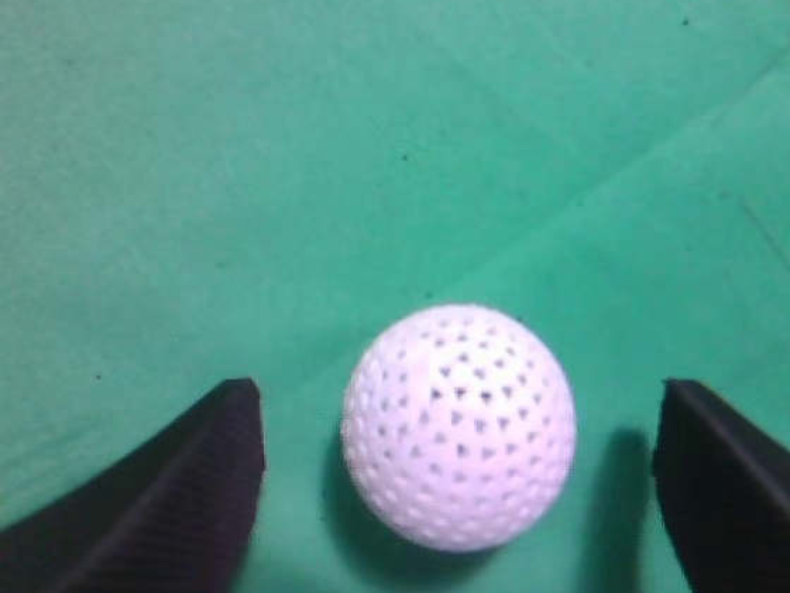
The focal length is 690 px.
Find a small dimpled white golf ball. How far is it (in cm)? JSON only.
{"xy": [459, 421], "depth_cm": 10.8}
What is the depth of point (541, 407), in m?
0.112
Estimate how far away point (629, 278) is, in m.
0.147
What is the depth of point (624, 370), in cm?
14.8
